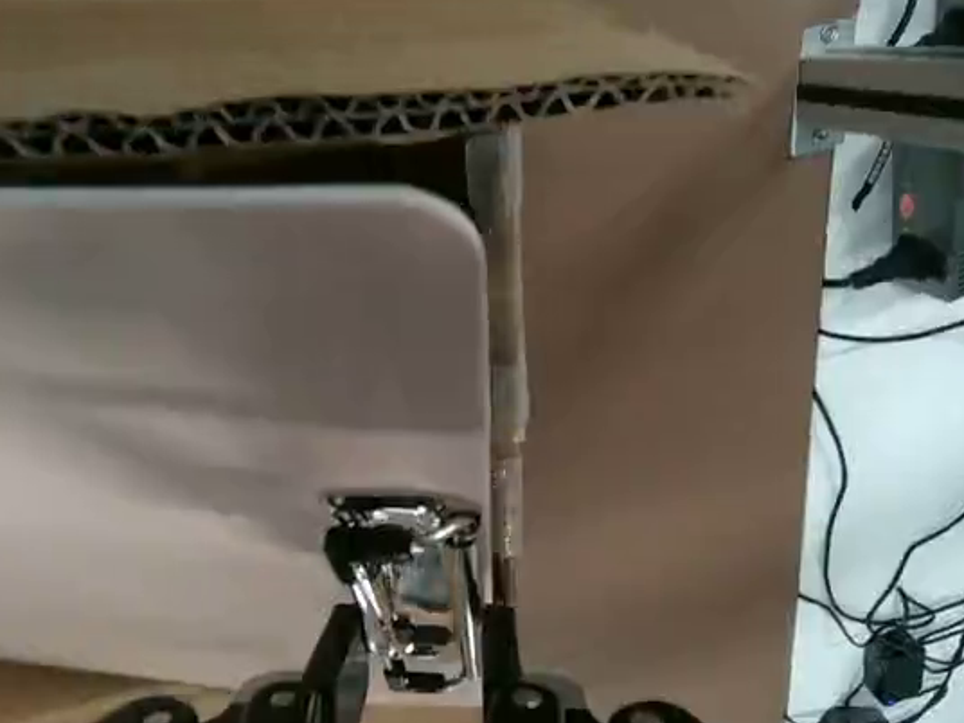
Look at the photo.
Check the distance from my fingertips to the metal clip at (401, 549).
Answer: around 3.2cm
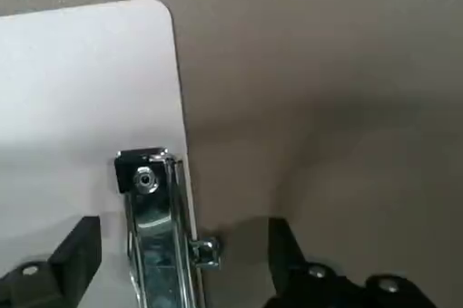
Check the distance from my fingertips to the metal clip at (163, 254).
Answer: around 1.5cm
